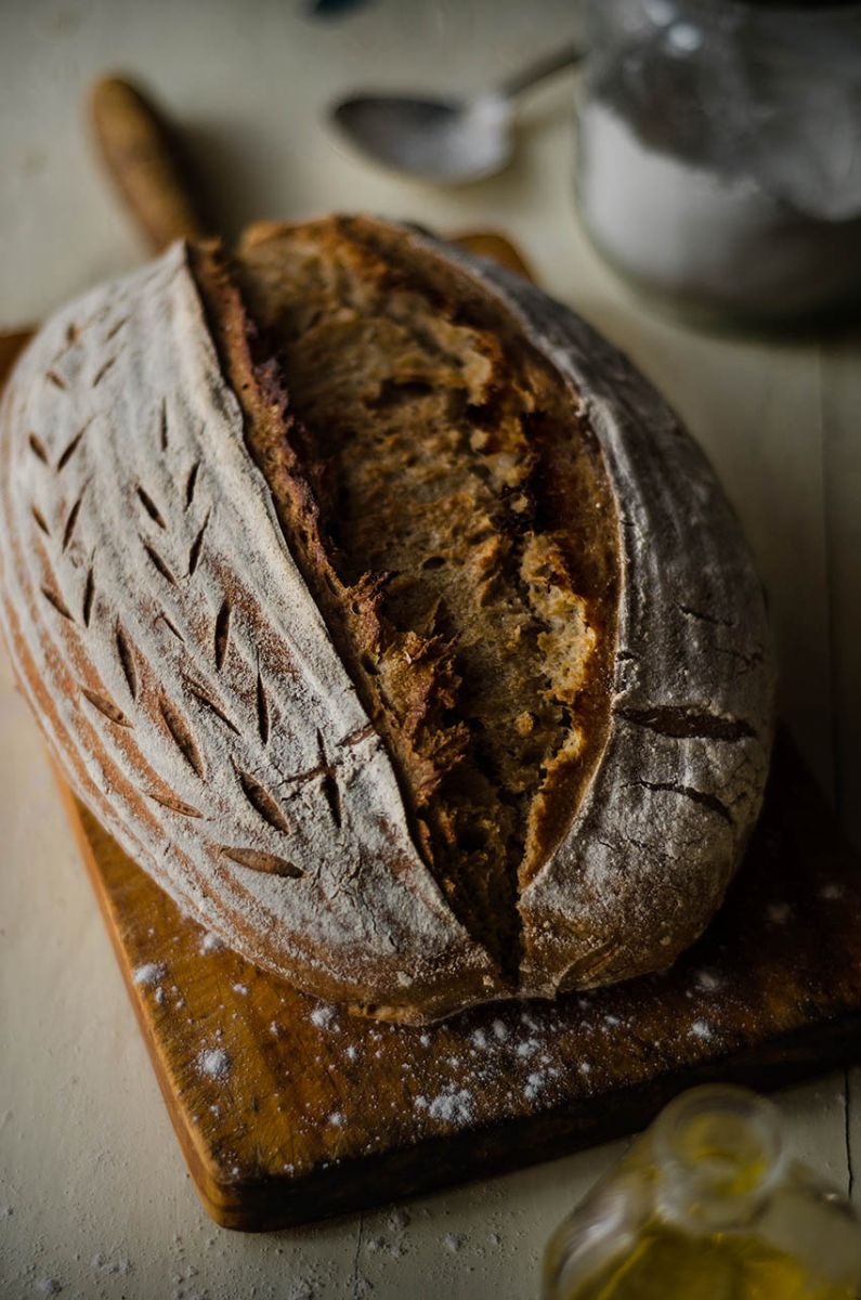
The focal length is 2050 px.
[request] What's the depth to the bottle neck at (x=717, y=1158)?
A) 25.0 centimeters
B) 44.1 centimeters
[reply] B
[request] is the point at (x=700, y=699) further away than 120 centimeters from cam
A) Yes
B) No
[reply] B
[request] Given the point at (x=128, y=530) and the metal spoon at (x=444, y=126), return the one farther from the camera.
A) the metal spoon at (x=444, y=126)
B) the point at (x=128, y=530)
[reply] A
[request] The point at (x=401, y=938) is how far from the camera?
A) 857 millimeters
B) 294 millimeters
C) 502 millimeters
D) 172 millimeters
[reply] C
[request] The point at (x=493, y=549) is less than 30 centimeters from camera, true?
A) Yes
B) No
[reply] B
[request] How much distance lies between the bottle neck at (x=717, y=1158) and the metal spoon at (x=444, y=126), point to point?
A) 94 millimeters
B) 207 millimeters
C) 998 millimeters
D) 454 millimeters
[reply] D
